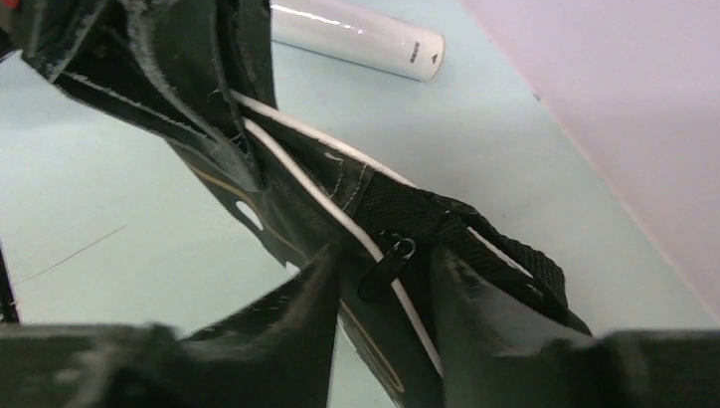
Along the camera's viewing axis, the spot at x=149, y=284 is 32.1 cm out.
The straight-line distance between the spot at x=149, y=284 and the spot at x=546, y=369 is 32.9 cm.
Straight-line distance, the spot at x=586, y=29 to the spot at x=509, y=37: 13.5 cm.
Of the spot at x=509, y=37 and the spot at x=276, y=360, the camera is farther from the spot at x=509, y=37.
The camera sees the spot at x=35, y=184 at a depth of 32.9 cm.
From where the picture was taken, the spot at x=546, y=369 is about 4.4 cm away.
